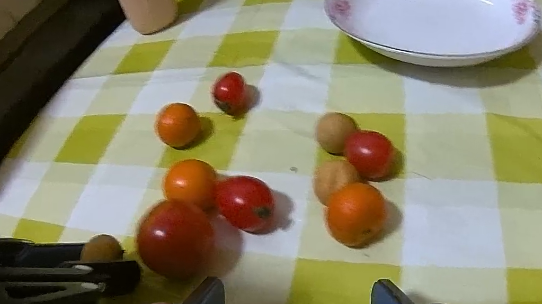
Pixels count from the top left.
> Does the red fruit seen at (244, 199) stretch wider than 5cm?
No
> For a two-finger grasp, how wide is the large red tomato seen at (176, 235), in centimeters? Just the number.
4.1
